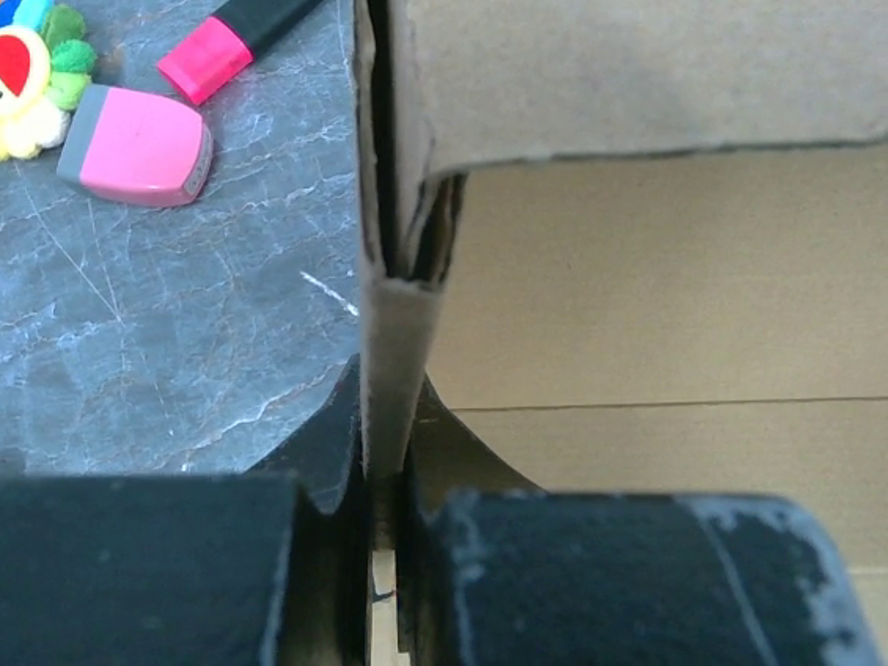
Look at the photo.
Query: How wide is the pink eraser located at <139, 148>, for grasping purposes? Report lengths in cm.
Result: 5.5 cm, roughly.
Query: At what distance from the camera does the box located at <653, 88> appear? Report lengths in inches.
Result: Depth: 1.9 in.
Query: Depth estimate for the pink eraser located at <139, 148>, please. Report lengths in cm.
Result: Roughly 24.0 cm from the viewpoint.
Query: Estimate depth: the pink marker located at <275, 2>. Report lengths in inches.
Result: Around 10.3 in.
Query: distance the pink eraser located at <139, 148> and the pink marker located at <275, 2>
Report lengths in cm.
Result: Straight line: 8.7 cm.
